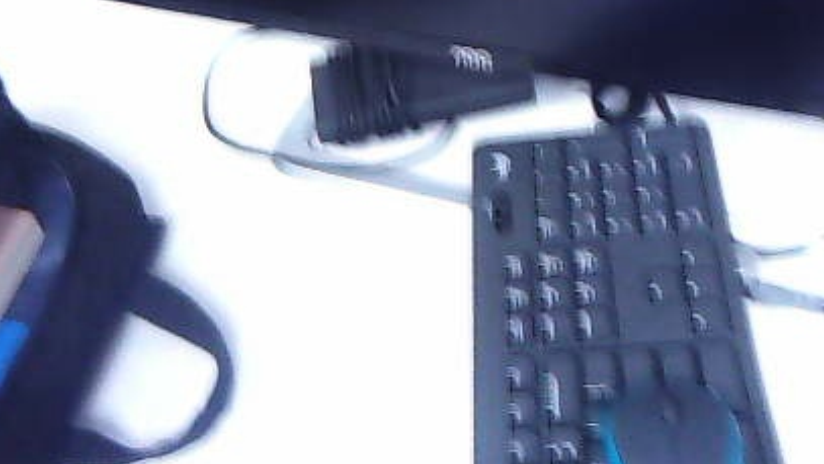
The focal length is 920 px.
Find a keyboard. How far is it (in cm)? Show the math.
Location: (612, 329)
Edges: (475, 412), (757, 381)
Size in pixels = sqrt((757 - 475)^2 + (412 - 381)^2) = 284 px
Actual size ≈ 13.9 cm
Depth = focal length * actual size / size in pixels = 920 * 13.9 / 284 = 45.0 cm
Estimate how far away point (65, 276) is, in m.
0.543
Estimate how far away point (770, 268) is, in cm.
51.4
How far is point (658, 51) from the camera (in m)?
0.464
